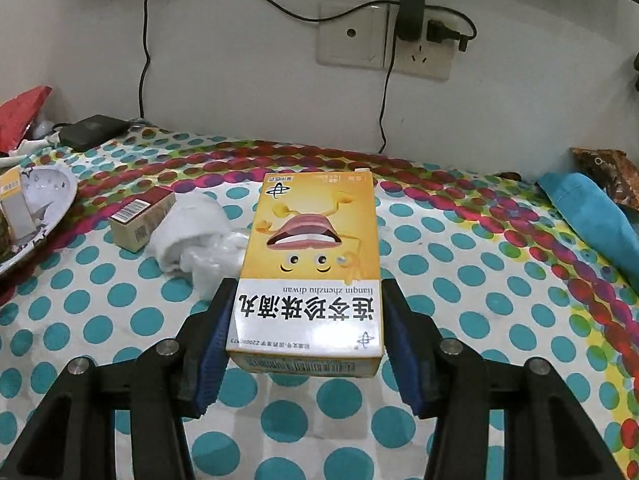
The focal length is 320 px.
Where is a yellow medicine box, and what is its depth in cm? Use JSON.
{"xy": [313, 262], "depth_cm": 11.2}
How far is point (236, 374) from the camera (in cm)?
15.7
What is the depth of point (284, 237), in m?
0.121
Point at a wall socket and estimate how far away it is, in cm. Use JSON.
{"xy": [382, 36], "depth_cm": 34.2}
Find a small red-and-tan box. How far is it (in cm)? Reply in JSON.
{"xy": [141, 219], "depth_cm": 23.5}
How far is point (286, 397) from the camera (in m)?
0.147
